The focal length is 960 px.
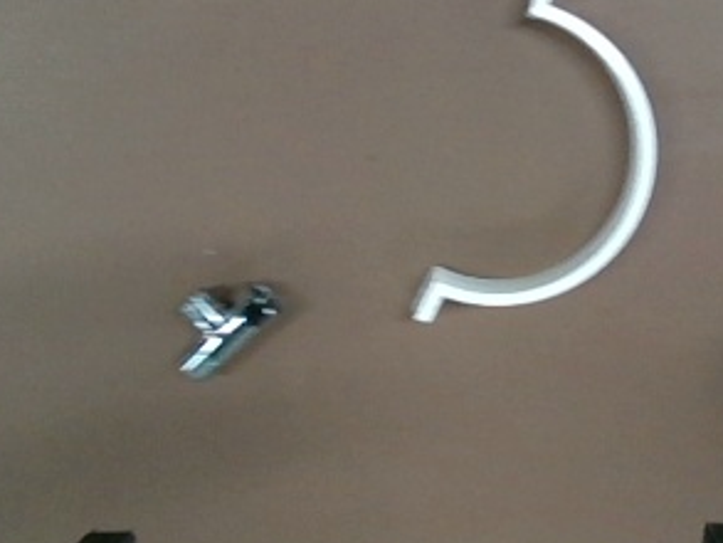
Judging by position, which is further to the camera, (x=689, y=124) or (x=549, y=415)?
(x=549, y=415)

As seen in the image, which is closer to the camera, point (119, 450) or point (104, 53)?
point (104, 53)

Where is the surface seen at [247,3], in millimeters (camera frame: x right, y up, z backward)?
(-58, 138, -494)

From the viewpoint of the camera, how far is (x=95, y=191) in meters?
0.522

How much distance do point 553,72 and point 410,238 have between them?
117 mm

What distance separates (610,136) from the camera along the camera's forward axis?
1.630 feet

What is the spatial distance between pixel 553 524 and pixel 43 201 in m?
0.331

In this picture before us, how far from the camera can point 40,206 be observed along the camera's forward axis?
0.526 meters

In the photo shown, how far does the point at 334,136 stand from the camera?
50.7 centimetres

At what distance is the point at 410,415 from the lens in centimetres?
54.0

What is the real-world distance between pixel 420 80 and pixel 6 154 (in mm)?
219

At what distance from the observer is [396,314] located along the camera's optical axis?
0.527m

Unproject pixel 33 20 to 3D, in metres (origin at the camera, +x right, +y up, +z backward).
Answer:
(-0.166, 0.129, -0.504)

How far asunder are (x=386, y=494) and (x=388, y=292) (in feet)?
0.383

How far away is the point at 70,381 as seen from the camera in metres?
0.547

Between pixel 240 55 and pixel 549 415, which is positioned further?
pixel 549 415

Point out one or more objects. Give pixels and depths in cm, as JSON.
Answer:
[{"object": "strip", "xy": [645, 156], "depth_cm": 48.2}]

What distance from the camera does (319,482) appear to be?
0.552 m
